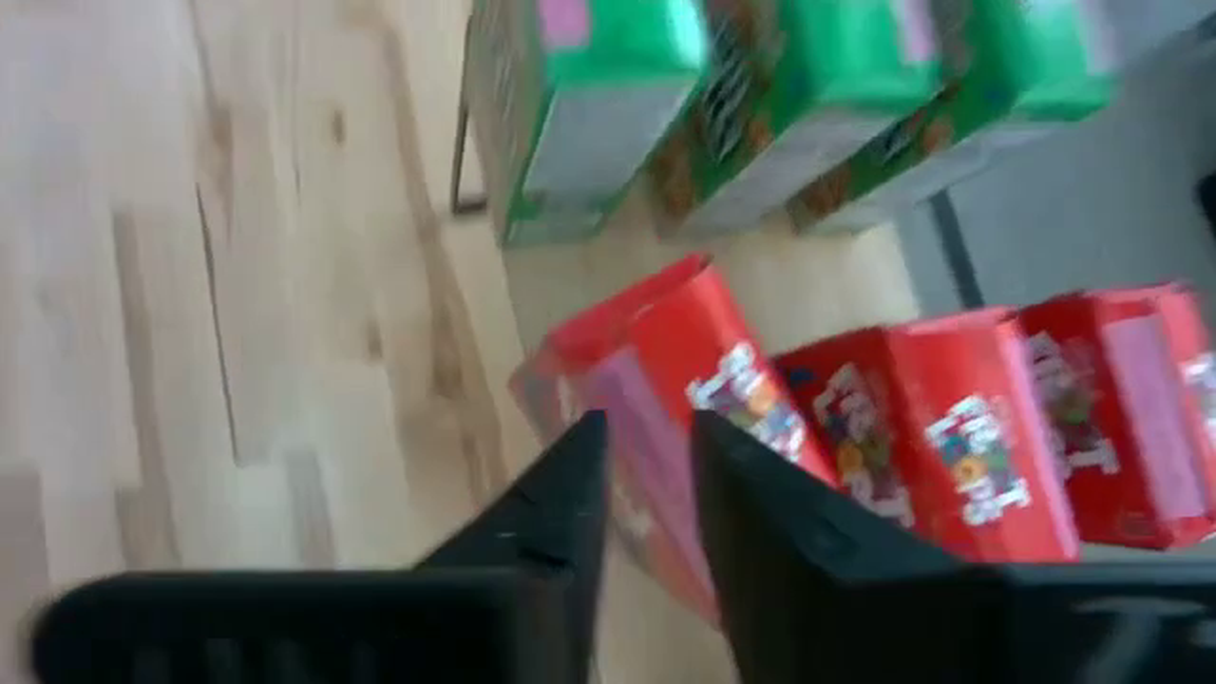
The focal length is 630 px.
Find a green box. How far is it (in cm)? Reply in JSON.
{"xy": [584, 67], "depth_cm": 14.4}
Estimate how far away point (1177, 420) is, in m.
0.170
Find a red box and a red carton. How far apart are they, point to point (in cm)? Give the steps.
Red box: at (652, 358), depth: about 12.9 cm
Red carton: at (1121, 352), depth: about 17.3 cm
Gap across the image: about 13.6 cm
Depth gap = 17.3 - 12.9 = 4.4 cm
Total distance = sqrt(gap across the image^2 + depth gap^2) = sqrt(13.6^2 + 4.4^2) = 14.3 cm
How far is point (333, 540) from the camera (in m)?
0.349
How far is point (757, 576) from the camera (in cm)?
7.4
